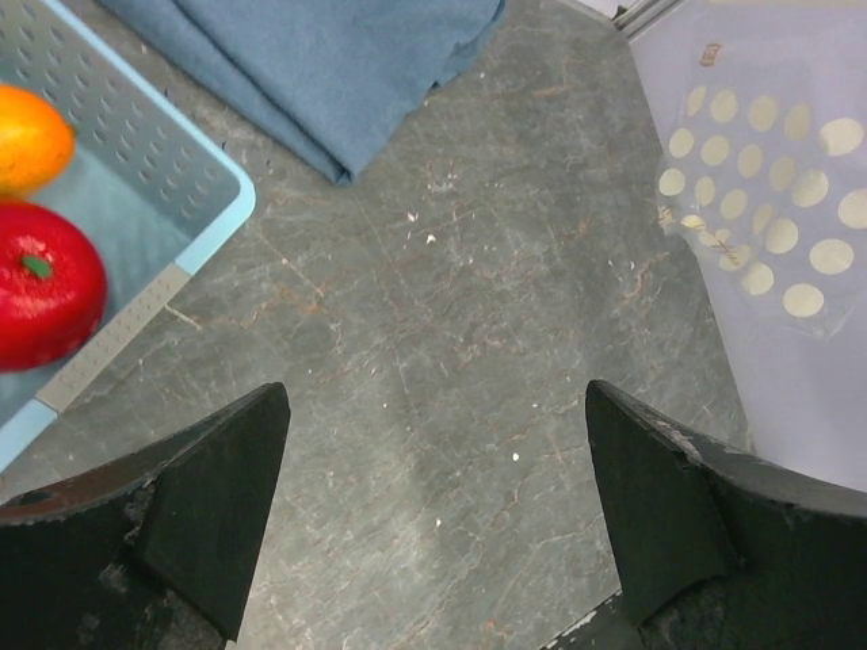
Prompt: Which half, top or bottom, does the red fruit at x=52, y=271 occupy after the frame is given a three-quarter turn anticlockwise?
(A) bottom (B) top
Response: B

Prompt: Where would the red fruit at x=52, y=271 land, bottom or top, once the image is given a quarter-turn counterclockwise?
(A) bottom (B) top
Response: A

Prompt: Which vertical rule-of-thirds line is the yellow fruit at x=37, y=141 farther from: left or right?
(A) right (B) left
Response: A

